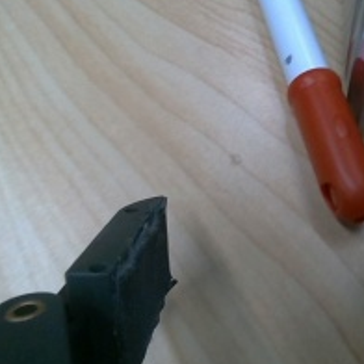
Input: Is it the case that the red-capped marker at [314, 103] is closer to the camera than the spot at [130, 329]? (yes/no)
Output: no
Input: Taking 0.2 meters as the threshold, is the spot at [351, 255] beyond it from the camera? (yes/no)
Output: no
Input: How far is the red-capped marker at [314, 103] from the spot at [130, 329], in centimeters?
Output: about 8.0 centimeters
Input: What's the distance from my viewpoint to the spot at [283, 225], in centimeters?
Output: about 11.3 centimeters
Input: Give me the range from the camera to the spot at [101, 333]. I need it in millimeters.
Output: about 67 millimeters
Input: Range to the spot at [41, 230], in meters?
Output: about 0.125 meters
